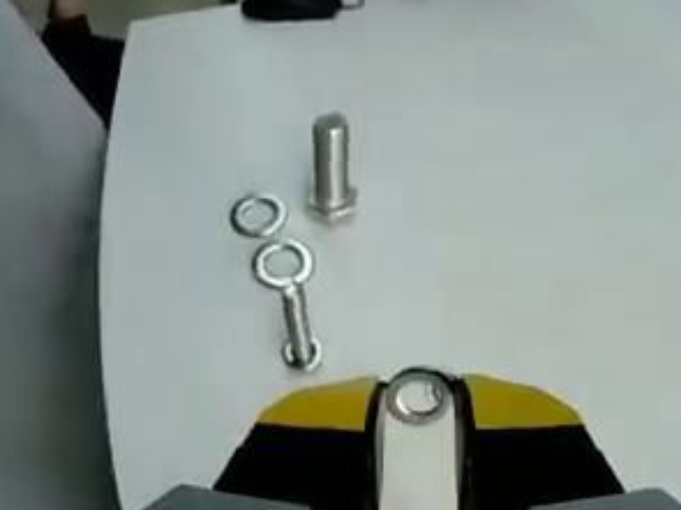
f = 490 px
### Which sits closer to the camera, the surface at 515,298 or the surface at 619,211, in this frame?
the surface at 515,298

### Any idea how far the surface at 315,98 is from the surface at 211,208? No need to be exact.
around 145 millimeters

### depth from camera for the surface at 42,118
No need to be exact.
around 299 millimeters

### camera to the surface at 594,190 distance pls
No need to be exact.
around 321 millimeters

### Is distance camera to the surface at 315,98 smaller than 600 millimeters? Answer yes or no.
yes

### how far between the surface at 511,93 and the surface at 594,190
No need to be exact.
around 132 millimeters

